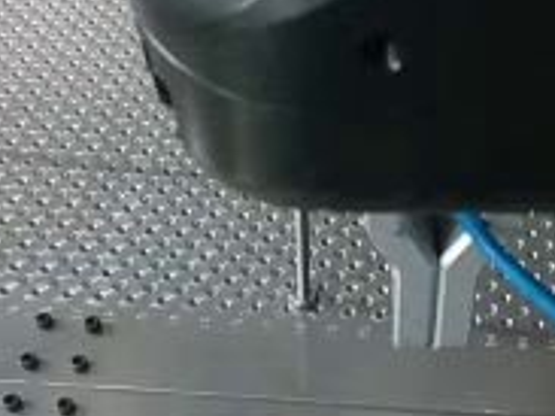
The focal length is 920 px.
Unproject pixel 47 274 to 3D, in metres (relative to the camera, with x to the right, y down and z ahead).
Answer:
(-0.149, 0.044, 0.615)

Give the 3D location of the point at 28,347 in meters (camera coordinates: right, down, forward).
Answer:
(-0.150, 0.085, 0.571)

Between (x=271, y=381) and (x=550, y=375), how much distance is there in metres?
0.168

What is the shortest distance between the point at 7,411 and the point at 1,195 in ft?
0.606

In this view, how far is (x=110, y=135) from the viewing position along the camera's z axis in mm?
714

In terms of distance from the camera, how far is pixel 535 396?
1.737 feet

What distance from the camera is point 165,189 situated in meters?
0.670

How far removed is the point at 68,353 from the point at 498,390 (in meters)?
0.260

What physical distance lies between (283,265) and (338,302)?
0.048 metres

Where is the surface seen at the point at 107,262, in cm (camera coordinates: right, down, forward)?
(-11.1, 3.6, 62.0)

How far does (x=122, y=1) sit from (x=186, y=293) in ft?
1.150

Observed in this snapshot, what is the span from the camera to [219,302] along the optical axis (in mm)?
592

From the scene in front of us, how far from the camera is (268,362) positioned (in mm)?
556

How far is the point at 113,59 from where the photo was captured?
30.85 inches

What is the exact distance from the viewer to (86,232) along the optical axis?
2.103ft

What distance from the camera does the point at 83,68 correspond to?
775 mm

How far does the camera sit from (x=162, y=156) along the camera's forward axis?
69.5 centimetres

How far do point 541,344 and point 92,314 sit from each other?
0.281 m

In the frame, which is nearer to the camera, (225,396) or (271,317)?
(225,396)

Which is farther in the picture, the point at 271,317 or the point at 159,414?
the point at 271,317
